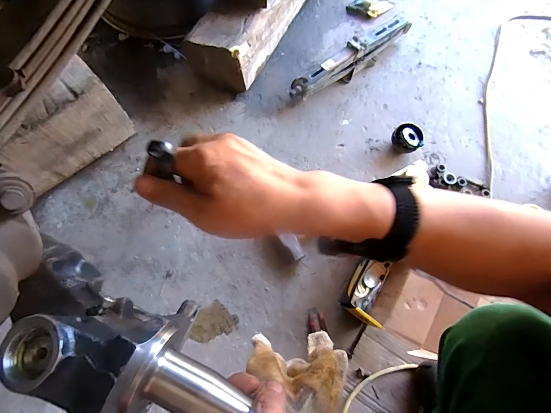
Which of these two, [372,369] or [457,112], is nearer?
[372,369]

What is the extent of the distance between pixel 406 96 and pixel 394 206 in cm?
72.3

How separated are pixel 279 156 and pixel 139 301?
451 millimetres

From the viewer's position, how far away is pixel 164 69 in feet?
2.754

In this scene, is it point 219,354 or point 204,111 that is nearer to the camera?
point 219,354

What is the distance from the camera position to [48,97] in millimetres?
560

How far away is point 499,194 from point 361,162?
1.066ft

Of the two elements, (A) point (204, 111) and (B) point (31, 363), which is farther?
(A) point (204, 111)

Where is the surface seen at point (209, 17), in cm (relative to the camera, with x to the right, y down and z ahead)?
(-15.7, -45.1, 72.1)

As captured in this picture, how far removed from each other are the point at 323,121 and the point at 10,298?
70.0 cm

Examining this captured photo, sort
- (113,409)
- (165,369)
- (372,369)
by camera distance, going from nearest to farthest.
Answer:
(113,409) → (165,369) → (372,369)

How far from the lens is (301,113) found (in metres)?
0.799

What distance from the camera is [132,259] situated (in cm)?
64.6

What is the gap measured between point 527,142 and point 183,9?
96.7 cm

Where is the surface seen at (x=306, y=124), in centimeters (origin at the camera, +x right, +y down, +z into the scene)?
(8.2, -21.3, 78.6)

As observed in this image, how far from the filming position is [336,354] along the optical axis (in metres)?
0.330

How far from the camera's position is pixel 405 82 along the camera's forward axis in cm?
84.4

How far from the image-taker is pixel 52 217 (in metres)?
0.672

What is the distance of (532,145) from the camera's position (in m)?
0.762

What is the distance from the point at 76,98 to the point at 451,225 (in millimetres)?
646

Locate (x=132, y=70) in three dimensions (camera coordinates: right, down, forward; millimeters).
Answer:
(-396, -378, 839)

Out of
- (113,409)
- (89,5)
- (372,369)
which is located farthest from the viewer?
(372,369)

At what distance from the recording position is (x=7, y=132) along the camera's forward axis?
1.191ft
